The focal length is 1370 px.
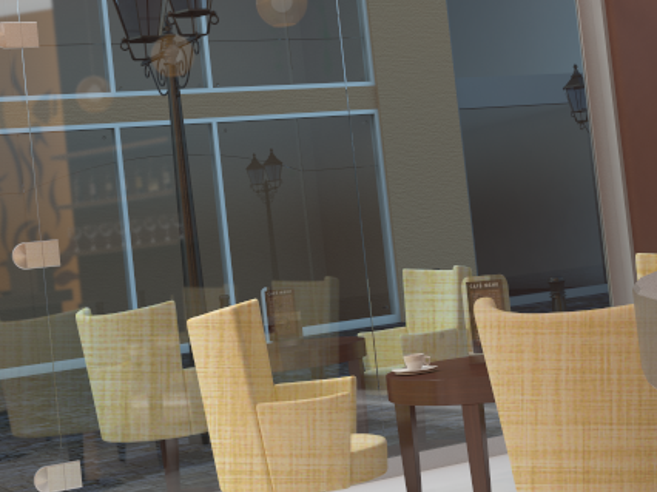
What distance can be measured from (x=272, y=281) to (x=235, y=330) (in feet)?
6.55

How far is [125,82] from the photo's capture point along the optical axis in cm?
645

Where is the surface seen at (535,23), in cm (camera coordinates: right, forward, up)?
(116, 754, 124)

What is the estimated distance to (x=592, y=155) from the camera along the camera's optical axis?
7.67 m

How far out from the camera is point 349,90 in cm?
699

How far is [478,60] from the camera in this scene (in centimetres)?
736

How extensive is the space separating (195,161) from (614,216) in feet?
8.31

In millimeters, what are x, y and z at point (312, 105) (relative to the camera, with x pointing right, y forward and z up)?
(-81, 6889, 709)

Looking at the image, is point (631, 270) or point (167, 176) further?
point (631, 270)

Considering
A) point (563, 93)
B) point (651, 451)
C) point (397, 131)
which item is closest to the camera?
point (651, 451)

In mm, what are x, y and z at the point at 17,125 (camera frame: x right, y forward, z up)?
(-1399, 6219, 545)

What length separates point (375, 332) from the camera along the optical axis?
699cm

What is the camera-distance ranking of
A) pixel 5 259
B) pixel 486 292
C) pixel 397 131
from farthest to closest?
pixel 397 131 → pixel 5 259 → pixel 486 292

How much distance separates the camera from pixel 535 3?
24.8 feet

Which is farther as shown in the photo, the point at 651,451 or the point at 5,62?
the point at 5,62

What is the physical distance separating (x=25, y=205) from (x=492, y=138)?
2560 millimetres

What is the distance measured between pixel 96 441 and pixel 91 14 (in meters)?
1.97

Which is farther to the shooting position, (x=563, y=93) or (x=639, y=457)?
(x=563, y=93)

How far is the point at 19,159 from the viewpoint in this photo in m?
6.21

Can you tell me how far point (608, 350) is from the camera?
9.63ft

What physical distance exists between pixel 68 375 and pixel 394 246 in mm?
1799

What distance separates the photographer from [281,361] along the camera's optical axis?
6743mm

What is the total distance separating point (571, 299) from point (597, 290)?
0.19 metres
